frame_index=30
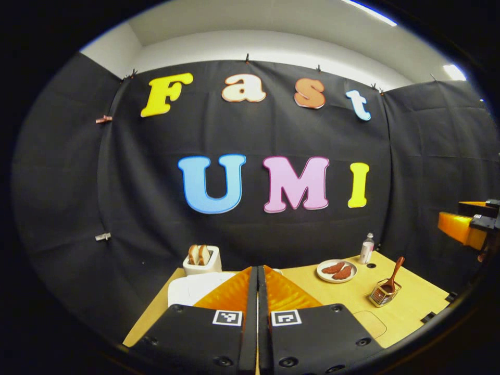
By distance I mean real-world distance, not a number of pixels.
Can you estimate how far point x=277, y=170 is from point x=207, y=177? That's roughly 33.6 centimetres.
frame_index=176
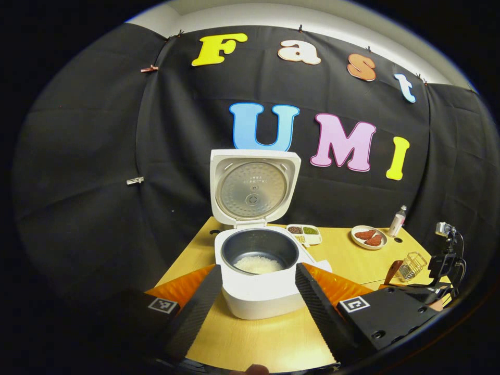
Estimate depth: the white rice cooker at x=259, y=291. Somewhere near 23.5 centimetres.
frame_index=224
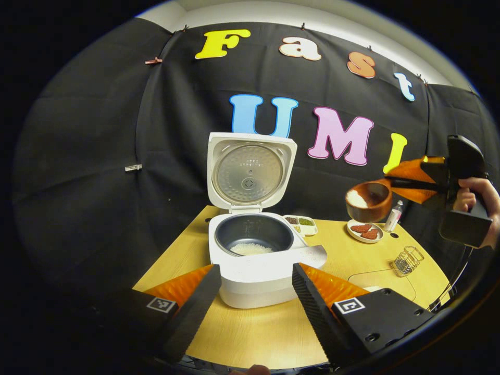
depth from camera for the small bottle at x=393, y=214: It's 59.0 centimetres away.
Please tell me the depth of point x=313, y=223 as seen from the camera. Estimated at 71.1 centimetres.
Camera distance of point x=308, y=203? Around 84.1 centimetres.
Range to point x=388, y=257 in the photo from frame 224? 42.5 centimetres or so.
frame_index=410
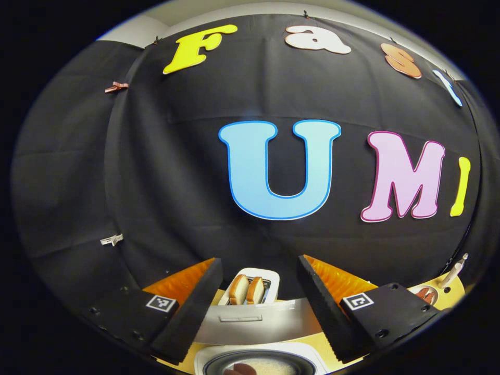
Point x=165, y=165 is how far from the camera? Close to 48.1 centimetres.
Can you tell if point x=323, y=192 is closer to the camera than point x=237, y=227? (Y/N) Y.
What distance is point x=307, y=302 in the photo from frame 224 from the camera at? The camera is 8.6 centimetres from point x=307, y=302 in the photo from frame 224.
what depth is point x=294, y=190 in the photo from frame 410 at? 41.6 centimetres.
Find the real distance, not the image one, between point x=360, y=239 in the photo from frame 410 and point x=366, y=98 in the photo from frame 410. It's about 47.6 centimetres.
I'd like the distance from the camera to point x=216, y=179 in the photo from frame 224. About 45.1 centimetres from the camera.
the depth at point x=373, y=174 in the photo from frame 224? About 70.7 centimetres from the camera.
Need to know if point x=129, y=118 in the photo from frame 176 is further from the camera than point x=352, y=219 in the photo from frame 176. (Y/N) N.
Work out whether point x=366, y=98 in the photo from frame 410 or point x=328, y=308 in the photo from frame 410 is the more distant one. Point x=366, y=98 in the photo from frame 410 is the farther one.
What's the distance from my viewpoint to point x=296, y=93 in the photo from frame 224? Its depth is about 67.2 centimetres.
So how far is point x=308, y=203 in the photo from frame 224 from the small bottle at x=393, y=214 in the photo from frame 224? Looks like 48.1 centimetres.
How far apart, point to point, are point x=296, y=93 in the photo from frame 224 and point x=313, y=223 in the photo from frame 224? Just about 71.4 centimetres.
